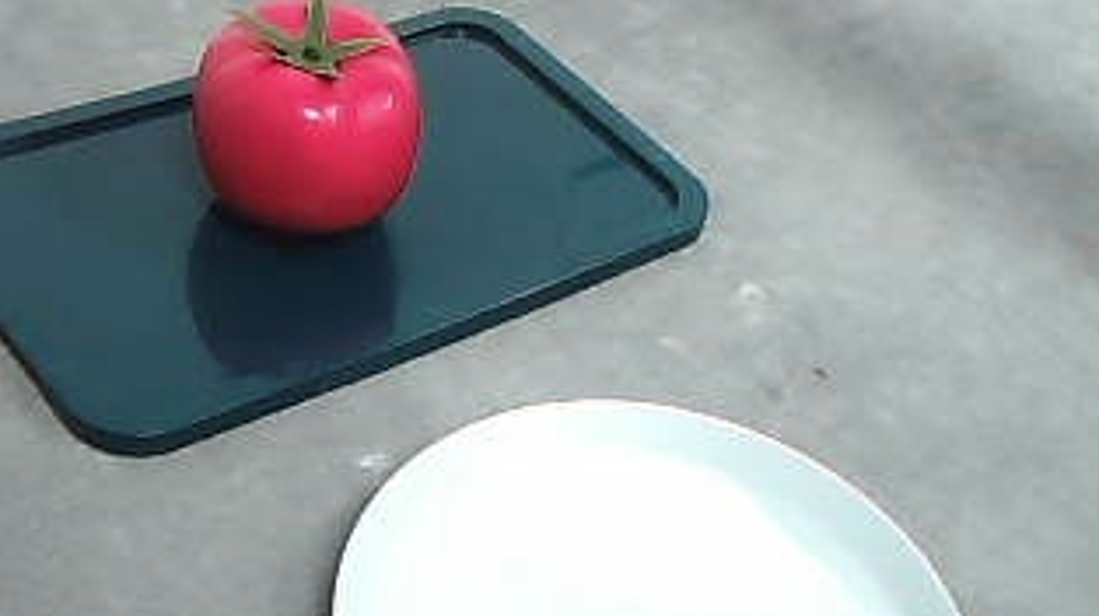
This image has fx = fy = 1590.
Operator: Is the tomato near x=302, y=99 narrow enough to fit in a gripper that opens to 200 millimetres? Write 1 for yes and 0 for no.
Robot: 1
Operator: Left or right: in which direction does the tomato near x=302, y=99 need to move to be horizontally centred, with the camera kept still?
Robot: Right.
